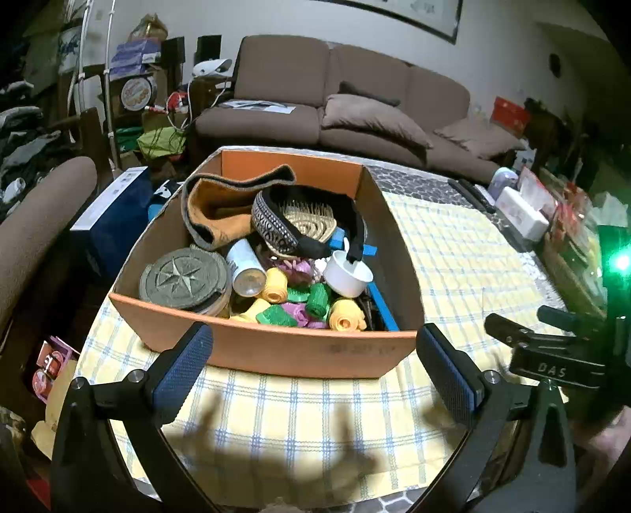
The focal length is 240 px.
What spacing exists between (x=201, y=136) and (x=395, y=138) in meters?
0.926

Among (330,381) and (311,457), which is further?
(330,381)

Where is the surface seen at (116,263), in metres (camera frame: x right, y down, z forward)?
(-0.656, 0.028, 0.612)

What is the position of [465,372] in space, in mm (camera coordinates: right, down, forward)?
(53, 41, 65)

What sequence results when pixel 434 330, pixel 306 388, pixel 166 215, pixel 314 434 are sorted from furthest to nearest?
1. pixel 166 215
2. pixel 306 388
3. pixel 314 434
4. pixel 434 330

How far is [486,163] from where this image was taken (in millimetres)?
1158

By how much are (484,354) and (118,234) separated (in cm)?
96.6

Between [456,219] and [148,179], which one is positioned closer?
[456,219]

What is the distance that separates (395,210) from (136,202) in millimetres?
846

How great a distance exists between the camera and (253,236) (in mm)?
284

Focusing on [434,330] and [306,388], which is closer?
[434,330]

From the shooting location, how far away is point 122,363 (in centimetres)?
17.1

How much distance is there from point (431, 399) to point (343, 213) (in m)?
0.240

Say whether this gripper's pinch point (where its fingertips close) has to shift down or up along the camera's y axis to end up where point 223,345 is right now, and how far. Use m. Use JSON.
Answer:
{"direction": "down", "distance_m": 0.031}

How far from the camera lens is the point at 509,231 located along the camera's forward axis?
0.512 metres

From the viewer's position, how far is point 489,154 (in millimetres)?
1158

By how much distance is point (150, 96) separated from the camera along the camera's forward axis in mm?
1008

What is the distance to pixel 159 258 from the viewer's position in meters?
0.210

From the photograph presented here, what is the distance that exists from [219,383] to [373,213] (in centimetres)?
27.3

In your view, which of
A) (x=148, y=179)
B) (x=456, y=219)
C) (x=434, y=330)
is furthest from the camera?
(x=148, y=179)

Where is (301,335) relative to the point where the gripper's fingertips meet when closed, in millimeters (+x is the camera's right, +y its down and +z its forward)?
(-8, 15, 13)

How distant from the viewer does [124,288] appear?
0.497 feet

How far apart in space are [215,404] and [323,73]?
171.7cm

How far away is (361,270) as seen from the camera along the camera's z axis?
23.4 cm

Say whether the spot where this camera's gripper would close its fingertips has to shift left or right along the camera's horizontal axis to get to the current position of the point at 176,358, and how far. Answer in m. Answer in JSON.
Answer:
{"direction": "left", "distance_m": 0.050}

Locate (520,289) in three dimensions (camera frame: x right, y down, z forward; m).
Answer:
(0.405, 0.069, 0.346)

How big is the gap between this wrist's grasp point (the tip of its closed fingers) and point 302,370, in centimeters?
8.7
